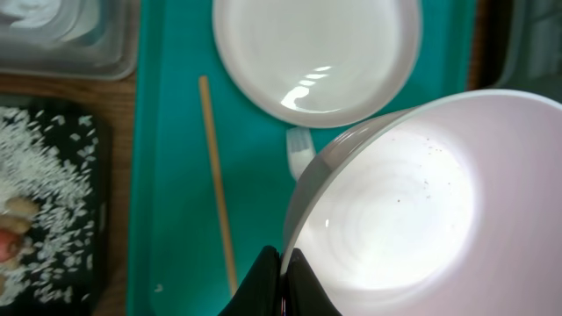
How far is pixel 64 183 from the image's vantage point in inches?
9.56

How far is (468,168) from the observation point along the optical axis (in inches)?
4.95

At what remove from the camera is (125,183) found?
25.3cm

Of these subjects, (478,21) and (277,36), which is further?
(478,21)

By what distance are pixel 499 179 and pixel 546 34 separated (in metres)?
0.216

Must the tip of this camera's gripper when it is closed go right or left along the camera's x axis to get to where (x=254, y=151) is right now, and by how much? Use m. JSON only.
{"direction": "left", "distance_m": 0.025}

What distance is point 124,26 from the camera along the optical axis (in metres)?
0.237

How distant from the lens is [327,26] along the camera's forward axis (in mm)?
265

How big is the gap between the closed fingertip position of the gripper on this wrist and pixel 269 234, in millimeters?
182

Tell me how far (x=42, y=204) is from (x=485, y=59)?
45.0 cm

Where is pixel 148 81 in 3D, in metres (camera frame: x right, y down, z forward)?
(-0.113, -0.066, 0.241)

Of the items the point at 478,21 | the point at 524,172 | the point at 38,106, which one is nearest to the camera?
the point at 524,172

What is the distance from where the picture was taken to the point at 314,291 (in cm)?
6.3

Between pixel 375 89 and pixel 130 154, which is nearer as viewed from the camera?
pixel 130 154

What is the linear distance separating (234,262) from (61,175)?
0.169m

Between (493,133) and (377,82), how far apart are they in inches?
7.09

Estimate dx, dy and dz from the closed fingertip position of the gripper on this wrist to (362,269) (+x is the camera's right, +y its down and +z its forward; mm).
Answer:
(39, 19, 39)

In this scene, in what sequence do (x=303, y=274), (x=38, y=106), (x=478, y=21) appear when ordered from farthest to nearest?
(x=478, y=21)
(x=38, y=106)
(x=303, y=274)

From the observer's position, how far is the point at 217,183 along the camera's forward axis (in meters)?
0.261

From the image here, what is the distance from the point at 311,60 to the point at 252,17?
0.213ft

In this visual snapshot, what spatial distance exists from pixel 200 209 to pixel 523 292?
22.7cm

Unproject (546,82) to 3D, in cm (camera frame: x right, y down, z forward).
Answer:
(22.4, -6.4, 23.9)

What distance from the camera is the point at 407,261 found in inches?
5.37

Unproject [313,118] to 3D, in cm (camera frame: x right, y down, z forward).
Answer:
(2.8, -3.7, 26.2)

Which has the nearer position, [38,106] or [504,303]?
[504,303]

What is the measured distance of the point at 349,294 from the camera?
134mm

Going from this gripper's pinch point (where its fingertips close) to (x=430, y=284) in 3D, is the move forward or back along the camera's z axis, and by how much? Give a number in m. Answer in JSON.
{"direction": "forward", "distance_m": 0.042}
